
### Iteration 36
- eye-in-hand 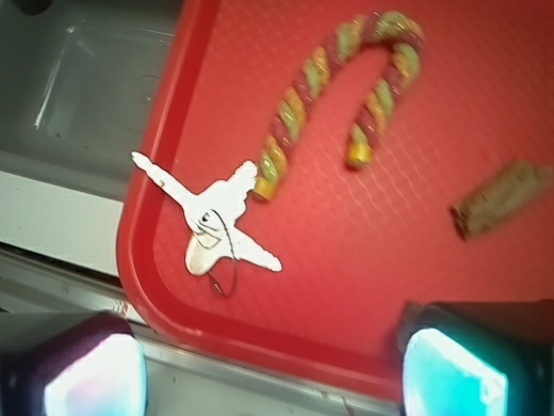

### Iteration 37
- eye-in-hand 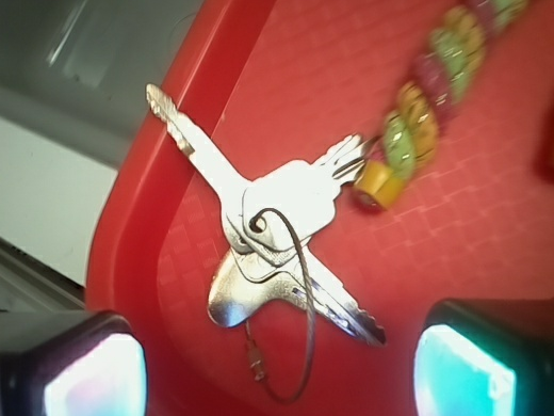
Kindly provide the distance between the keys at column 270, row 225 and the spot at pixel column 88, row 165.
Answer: 87 mm
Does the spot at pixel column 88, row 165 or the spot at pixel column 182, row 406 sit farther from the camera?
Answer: the spot at pixel column 88, row 165
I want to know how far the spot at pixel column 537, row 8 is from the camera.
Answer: 115 mm
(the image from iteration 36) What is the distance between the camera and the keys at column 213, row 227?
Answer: 208 mm
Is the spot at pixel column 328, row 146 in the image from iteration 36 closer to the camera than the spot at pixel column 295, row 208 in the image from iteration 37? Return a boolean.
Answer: false
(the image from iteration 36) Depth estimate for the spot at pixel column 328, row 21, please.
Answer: 230 mm
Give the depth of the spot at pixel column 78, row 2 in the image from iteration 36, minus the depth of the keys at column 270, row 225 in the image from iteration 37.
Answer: 149 mm
